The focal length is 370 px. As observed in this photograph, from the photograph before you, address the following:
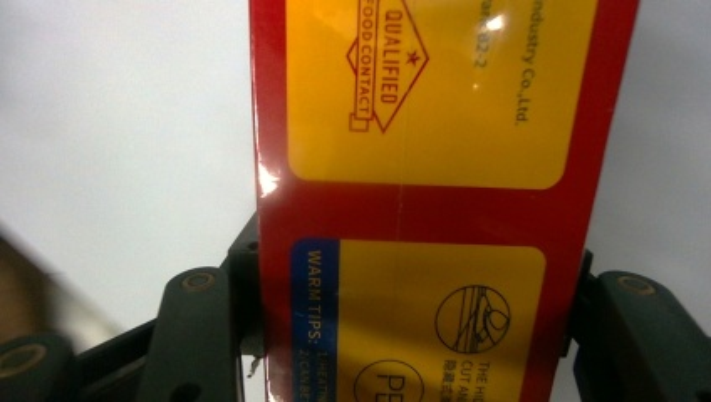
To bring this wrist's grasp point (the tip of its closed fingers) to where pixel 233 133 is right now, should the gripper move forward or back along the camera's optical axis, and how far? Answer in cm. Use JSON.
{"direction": "forward", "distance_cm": 5.4}

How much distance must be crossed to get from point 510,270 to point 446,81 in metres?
0.037

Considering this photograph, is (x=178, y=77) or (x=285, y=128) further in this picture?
(x=178, y=77)

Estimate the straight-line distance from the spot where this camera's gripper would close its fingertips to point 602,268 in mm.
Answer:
80

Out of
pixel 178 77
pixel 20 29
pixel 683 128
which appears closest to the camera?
pixel 683 128

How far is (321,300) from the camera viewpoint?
72 millimetres

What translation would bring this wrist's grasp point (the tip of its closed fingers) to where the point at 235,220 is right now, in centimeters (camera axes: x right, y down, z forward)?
(-6.6, 0.3, 6.3)

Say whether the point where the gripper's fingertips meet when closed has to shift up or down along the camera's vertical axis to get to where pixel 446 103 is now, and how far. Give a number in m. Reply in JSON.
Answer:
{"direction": "up", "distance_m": 0.023}

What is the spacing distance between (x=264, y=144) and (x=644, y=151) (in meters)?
0.120

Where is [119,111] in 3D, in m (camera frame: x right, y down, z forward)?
(-0.122, -0.046, 0.188)

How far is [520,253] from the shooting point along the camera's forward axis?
6.7 centimetres

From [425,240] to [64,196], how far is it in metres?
0.237

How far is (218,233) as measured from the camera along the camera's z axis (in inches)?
7.08

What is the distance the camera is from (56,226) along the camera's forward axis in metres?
0.222

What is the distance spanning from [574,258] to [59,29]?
10.07 inches

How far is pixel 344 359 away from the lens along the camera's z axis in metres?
0.075

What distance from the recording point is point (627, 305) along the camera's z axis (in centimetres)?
6.3

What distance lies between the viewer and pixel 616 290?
67mm

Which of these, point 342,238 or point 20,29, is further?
point 20,29

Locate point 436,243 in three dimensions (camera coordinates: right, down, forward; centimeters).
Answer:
(1.5, 0.8, 6.7)

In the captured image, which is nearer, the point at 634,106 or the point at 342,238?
the point at 342,238

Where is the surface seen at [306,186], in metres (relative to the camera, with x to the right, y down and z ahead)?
(-0.009, -0.002, 0.066)

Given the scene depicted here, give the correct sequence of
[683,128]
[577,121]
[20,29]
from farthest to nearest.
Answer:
[20,29] > [683,128] > [577,121]

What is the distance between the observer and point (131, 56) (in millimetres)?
179

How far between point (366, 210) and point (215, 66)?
133mm

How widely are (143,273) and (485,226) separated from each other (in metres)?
0.201

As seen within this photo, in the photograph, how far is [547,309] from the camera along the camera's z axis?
70 mm
